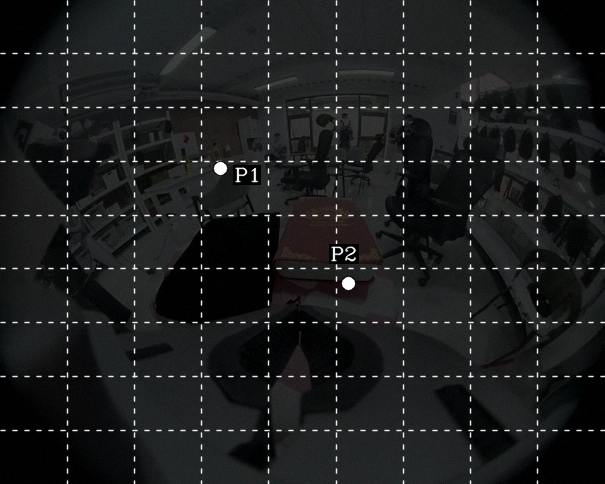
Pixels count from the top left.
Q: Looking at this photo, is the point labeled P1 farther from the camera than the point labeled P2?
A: yes
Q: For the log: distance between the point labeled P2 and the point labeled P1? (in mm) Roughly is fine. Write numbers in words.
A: one thousand three hundred eighty-four millimetres
